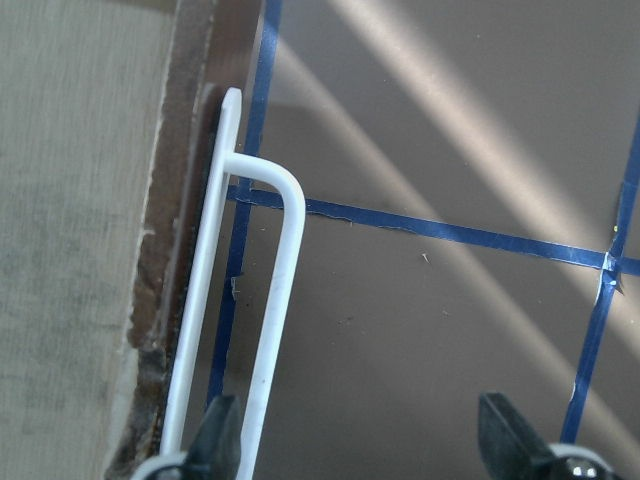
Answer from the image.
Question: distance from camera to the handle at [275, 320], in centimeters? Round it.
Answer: It's about 17 cm away.

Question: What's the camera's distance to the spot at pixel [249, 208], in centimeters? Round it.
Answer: About 30 cm.

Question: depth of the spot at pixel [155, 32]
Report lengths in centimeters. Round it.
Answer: Roughly 18 cm from the viewpoint.

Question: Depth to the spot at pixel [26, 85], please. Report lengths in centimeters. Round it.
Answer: 18 cm.

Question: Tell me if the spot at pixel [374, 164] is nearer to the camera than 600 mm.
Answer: yes

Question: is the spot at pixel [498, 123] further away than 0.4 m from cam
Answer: no

